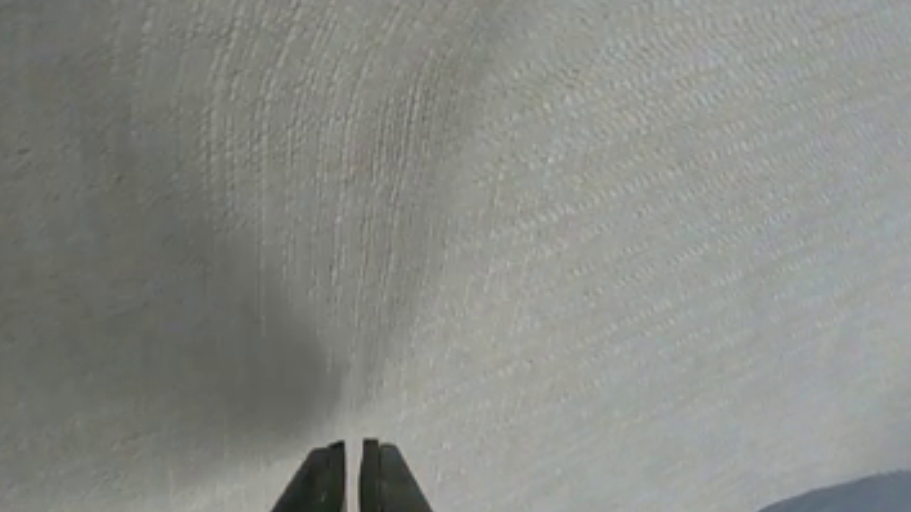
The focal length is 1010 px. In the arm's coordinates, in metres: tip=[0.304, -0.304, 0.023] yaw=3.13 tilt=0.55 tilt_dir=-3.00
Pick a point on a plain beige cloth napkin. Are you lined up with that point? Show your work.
Plain beige cloth napkin: at (348, 109)
Spot straight below the gripper: (308, 410)
Offset right in the image: about 0.007 m
Offset up in the image: about 0.052 m
Image right, in the arm's axes = (cos(yaw), sin(yaw)) = (cos(3.13), sin(3.13)) = (-1.000, 0.012)
Image up, in the arm's axes = (-sin(yaw), cos(yaw)) = (-0.012, -1.000)
Move = offset right * image right + offset up * image up = 0.007 * (-1.000, 0.012) + 0.052 * (-0.012, -1.000) = (-0.008, -0.052) m
New position = tip + move = (0.304, -0.304) + (-0.008, -0.052) = (0.296, -0.356) m
Distance to move = sqrt((-0.008)^2 + (-0.052)^2) = 0.053 m
Lined up (within 0.02 m)? 0.053 >= 0.02, so no
